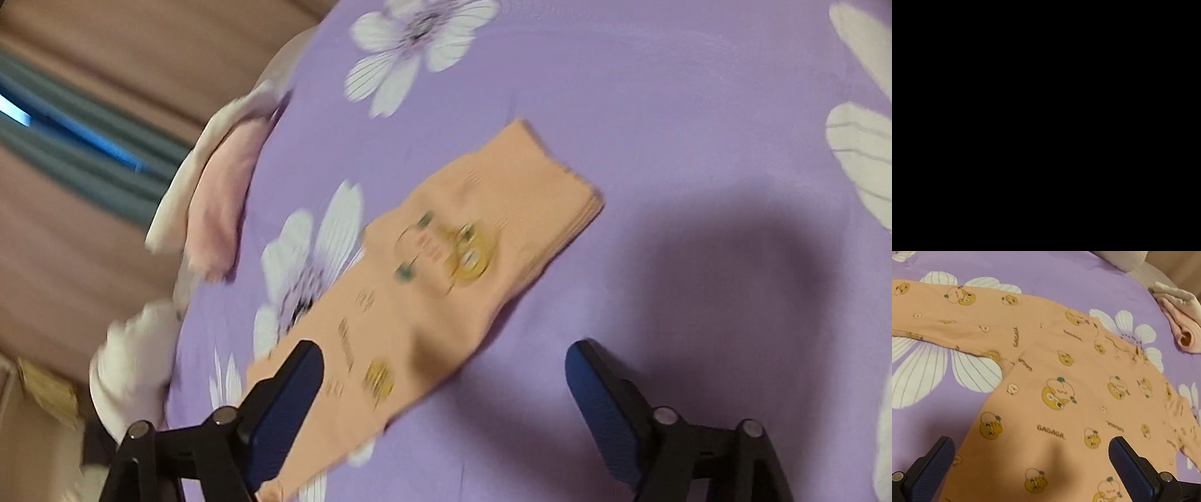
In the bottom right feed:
If I'm looking through this camera, how far away is the orange shirt @ (1063,419)?
Answer:
7.9 in
Compare the depth of the point at (1016,443) and the point at (1157,444); which is closer to the camera?
Answer:
The point at (1016,443)
Which of the point at (938,317) and the point at (1145,277) is at the greater distance from the camera?
Answer:
The point at (1145,277)
From the camera's point of view, is the point at (1002,466) or the point at (938,334) farther away?
Answer:
The point at (938,334)
Report the depth value at the point at (1025,417).
Answer:
7.1 in
